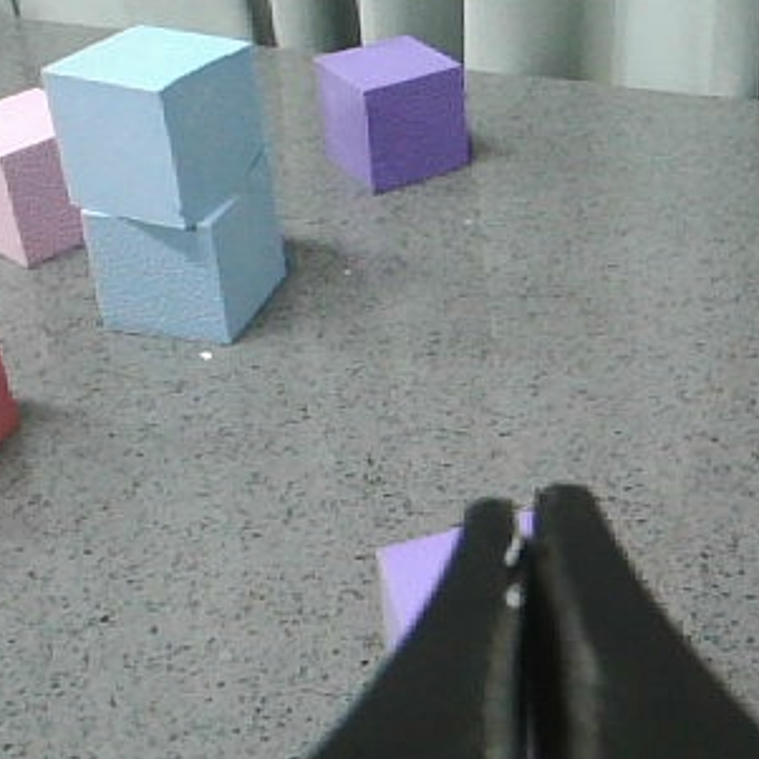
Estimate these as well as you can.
Question: How much jaw opening does the purple cube at (389,94) require?
Answer: about 78 mm

